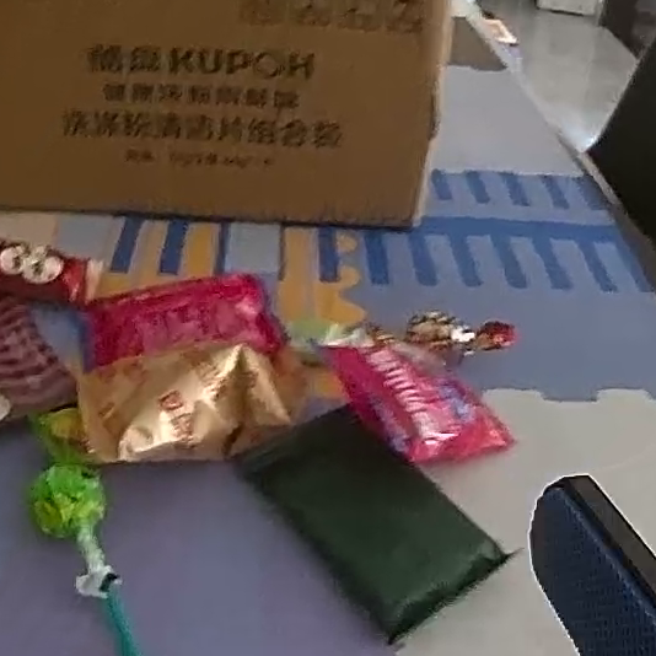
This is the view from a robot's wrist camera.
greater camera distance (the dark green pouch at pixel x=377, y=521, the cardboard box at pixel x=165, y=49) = cardboard box
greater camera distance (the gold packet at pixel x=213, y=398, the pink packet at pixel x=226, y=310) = pink packet
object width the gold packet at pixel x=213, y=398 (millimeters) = 38
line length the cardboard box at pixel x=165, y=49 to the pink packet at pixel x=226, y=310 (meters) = 0.12
